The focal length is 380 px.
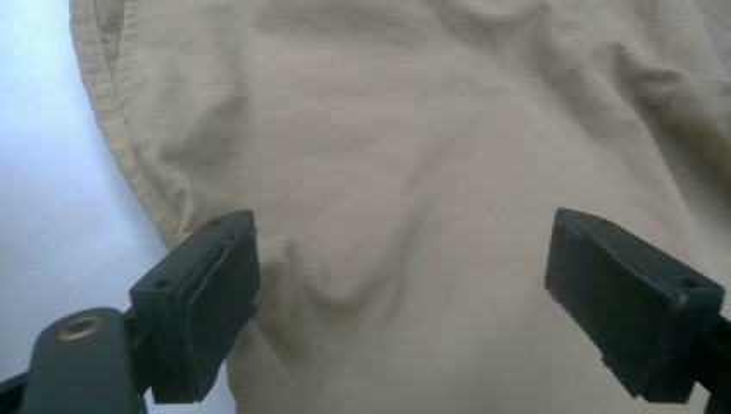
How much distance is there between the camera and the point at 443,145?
0.185 meters

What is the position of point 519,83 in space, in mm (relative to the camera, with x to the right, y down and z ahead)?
(88, -71, 214)

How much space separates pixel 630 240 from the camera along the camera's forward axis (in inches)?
3.11

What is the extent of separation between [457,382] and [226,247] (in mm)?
98

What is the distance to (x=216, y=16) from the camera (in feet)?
0.706

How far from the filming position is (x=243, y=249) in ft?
0.294

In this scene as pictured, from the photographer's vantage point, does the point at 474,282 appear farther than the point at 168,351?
Yes

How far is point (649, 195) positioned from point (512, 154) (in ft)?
0.227

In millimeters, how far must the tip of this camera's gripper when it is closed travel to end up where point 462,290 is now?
54

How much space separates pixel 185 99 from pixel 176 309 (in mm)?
151

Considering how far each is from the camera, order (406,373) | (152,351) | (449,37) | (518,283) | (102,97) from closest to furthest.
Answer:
(152,351) → (406,373) → (518,283) → (102,97) → (449,37)

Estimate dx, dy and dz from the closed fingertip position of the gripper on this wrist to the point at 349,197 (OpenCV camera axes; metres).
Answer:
(-0.017, -0.012, 0.052)

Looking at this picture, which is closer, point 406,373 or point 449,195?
point 406,373

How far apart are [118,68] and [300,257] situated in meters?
0.139

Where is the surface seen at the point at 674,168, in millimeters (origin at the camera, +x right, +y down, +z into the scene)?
(162, -21, 195)

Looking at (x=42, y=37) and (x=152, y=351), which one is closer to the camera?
(x=152, y=351)

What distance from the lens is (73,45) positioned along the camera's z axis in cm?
18.3

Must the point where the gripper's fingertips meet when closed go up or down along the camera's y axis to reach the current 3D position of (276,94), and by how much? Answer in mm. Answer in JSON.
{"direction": "up", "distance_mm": 65}

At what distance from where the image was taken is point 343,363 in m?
0.133

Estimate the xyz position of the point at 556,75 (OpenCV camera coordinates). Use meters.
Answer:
(0.108, -0.075, 0.212)

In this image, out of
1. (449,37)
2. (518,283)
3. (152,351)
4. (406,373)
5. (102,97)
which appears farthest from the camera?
(449,37)

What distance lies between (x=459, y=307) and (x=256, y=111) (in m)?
0.131

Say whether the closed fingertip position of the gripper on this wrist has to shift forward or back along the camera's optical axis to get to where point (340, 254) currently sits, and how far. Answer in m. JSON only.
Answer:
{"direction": "forward", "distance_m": 0.039}

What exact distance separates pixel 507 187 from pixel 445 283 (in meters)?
0.060

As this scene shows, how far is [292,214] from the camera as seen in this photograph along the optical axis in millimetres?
159

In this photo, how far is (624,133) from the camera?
0.198 m

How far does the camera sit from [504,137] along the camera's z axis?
7.54 inches
